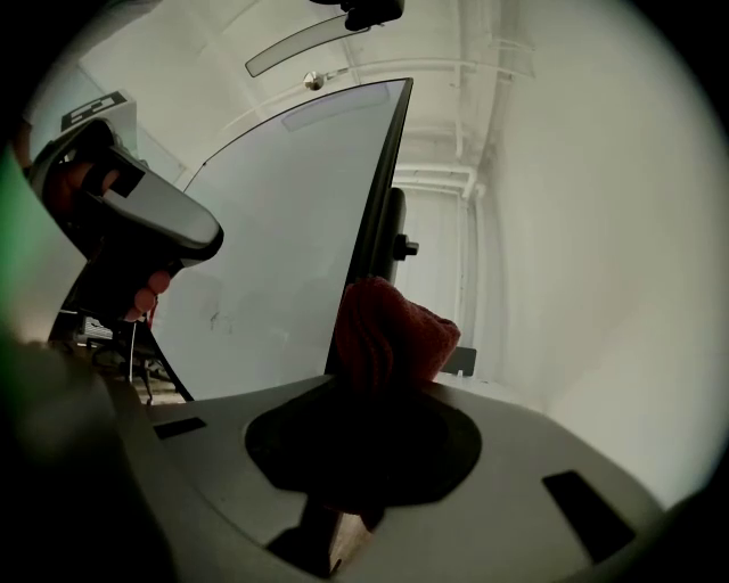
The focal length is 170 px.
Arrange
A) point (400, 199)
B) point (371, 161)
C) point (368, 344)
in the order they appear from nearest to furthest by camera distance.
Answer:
point (368, 344) → point (400, 199) → point (371, 161)

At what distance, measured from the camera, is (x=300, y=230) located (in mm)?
196

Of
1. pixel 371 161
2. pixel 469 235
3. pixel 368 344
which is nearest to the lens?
pixel 368 344

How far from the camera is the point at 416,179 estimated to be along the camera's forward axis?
71.50 inches

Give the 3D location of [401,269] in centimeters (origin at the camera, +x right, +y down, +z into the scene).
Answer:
(37.8, -21.2, 181.0)

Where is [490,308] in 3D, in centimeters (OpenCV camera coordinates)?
(117.4, 17.9, 141.9)

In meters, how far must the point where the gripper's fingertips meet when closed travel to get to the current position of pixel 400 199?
0.152

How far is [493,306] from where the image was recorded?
1.412 meters

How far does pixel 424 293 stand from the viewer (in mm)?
1671

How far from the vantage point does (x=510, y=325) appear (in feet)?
4.038

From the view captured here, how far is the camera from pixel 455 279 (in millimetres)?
1619

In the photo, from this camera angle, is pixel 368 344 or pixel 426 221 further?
pixel 426 221

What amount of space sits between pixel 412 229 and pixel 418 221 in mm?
134

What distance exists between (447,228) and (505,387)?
1664 millimetres

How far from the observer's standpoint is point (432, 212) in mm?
1916

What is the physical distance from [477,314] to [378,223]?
1.650 metres

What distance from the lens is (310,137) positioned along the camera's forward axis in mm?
270

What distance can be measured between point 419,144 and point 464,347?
2.773 m

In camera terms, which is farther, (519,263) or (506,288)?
(506,288)

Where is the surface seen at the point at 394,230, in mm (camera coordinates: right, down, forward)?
(25, -51, 144)

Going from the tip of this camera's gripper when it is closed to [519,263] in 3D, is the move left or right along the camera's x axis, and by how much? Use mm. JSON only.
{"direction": "right", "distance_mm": 1357}

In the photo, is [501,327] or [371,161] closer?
[371,161]

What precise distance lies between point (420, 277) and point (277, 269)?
1.679 m

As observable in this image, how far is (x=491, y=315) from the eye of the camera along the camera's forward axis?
54.91 inches

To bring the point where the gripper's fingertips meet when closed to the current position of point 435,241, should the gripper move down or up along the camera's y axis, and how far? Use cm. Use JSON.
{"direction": "up", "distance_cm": 57.6}

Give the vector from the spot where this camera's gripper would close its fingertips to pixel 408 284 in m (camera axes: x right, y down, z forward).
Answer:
(0.441, -0.105, 1.636)

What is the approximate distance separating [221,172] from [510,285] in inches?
78.00
